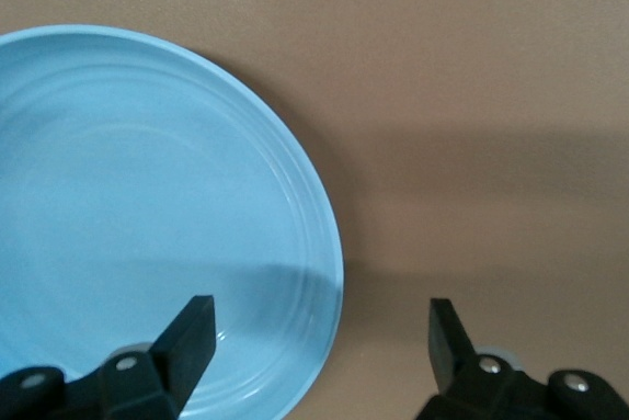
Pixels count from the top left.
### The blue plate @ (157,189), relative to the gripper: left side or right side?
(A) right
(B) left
B

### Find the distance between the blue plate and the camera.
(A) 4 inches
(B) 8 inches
B

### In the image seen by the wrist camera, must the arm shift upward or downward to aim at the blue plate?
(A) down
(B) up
B

